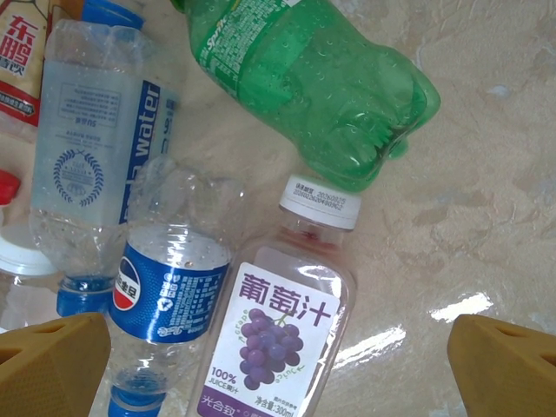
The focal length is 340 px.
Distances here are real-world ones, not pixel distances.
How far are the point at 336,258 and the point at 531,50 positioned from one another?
145 mm

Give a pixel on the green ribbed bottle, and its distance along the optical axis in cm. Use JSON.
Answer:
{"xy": [322, 86], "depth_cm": 13.5}

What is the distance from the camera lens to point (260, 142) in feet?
0.68

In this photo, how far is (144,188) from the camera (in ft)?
0.54

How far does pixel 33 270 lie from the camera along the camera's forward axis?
0.21m

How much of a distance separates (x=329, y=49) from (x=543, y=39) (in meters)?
0.12

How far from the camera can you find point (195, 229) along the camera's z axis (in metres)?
0.16

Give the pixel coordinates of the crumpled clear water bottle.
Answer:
(95, 148)

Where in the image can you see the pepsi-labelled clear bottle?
(168, 287)

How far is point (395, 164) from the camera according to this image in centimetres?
19.2

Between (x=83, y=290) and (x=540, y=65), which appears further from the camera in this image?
(x=83, y=290)

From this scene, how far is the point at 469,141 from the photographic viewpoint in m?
0.18

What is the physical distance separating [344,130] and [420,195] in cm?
8.4

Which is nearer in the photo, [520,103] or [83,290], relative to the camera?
[520,103]

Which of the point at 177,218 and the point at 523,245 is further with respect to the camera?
the point at 523,245

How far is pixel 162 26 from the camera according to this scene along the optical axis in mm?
211

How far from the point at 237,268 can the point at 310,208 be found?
0.05m

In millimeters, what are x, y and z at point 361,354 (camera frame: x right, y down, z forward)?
(52, 90, 207)

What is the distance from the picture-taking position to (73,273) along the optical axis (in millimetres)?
193

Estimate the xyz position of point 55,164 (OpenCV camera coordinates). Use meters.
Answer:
(-0.113, -0.021, 0.173)
